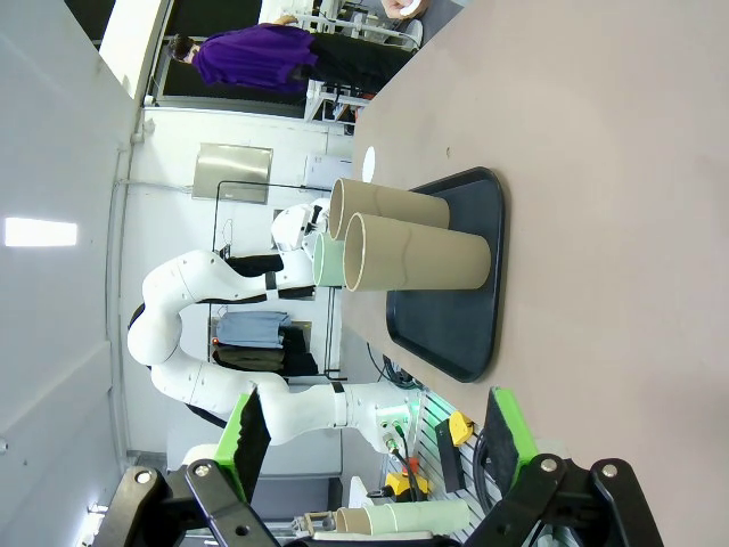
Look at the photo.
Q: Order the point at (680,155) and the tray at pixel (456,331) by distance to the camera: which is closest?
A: That would be the point at (680,155).
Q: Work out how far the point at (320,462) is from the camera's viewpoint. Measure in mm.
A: 4638 mm from the camera.
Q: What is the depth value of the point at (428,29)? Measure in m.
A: 2.608 m, roughly.
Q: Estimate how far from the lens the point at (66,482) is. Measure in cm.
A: 237.0 cm from the camera.
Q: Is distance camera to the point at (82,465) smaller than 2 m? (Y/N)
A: N
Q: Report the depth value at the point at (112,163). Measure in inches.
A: That's 129.8 in.
